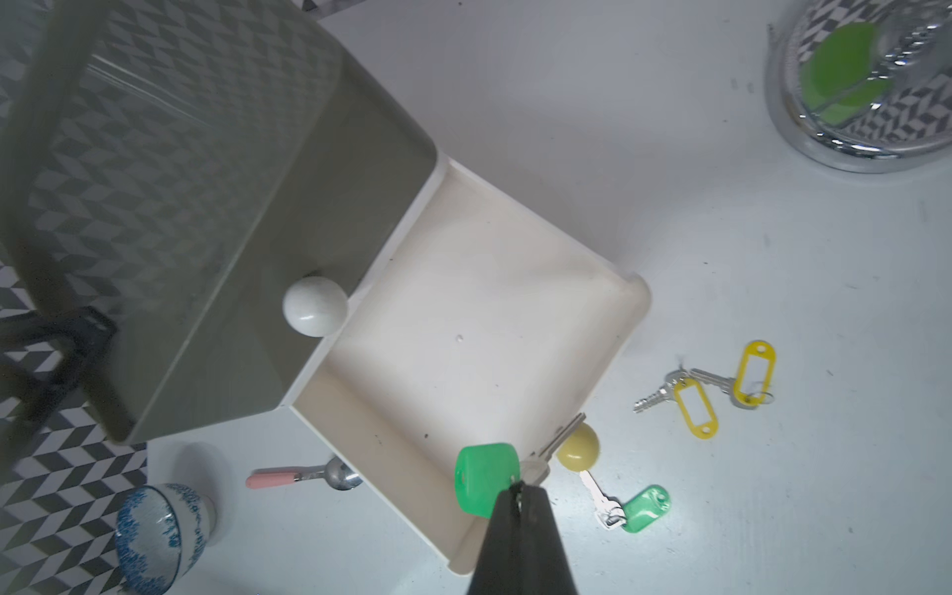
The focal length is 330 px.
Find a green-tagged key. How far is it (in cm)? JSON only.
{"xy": [649, 505], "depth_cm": 28.8}
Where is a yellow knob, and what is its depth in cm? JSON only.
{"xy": [576, 455], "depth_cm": 20.4}
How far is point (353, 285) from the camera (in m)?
0.20
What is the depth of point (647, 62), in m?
0.30
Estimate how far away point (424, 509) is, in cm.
24.7
